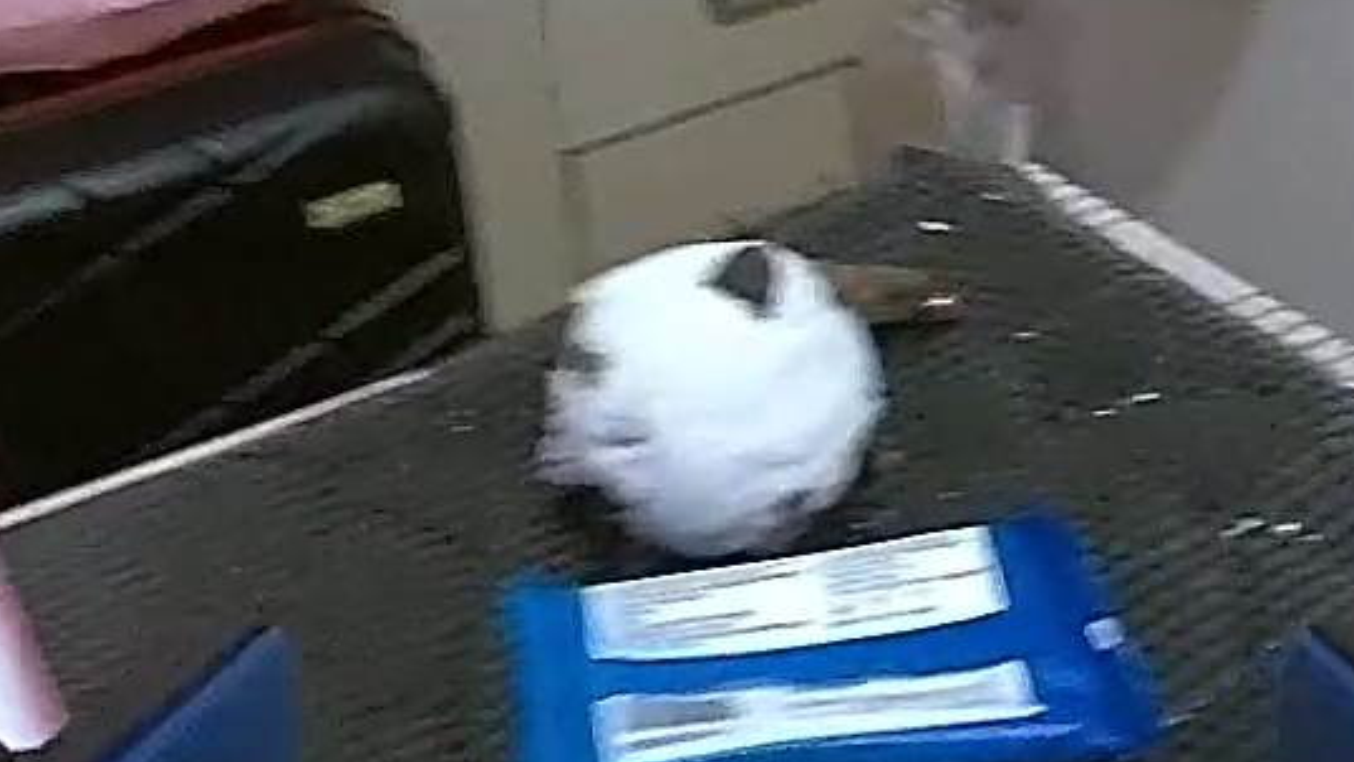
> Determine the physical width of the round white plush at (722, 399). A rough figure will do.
That'd be about 8 centimeters.
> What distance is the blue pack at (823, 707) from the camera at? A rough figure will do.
Estimated at 38 centimeters.
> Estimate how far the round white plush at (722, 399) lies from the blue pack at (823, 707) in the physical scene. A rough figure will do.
Close to 8 centimeters.
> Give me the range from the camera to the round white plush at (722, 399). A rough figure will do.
It's roughly 43 centimeters from the lens.
